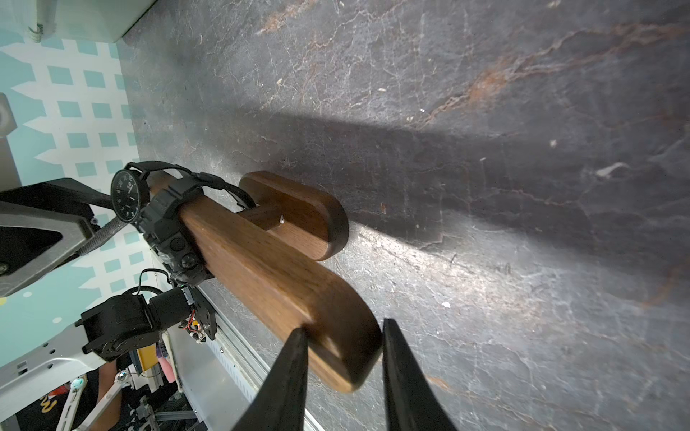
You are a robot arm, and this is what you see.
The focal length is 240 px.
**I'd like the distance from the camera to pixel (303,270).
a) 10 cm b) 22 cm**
a) 10 cm

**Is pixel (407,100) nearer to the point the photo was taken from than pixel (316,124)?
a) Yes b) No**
a) Yes

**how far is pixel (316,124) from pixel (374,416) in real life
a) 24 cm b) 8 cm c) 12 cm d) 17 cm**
a) 24 cm

